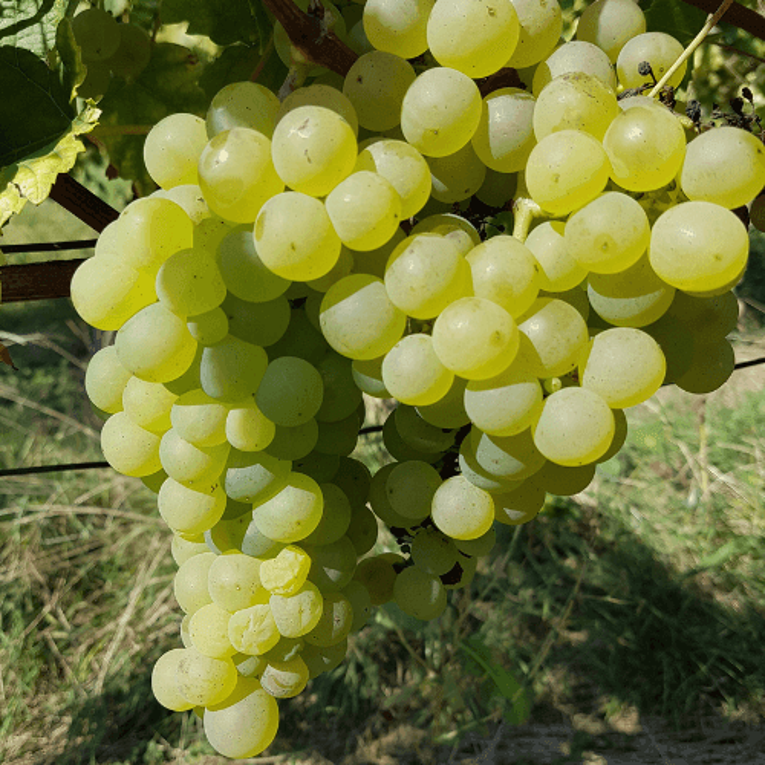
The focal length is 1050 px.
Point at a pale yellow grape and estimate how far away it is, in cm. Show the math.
Pixel: (698, 247)
Endpoints: (649, 248), (748, 245)
Size in pixels = sqrt((748 - 649)^2 + (248 - 245)^2) = 99 px
True size: about 1.8 cm
Distance from the camera = focal length * true size / size in pixels = 1050 * 1.8 / 99 = 19.1 cm
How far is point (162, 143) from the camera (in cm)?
21.6
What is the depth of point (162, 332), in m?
0.205
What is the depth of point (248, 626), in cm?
22.7
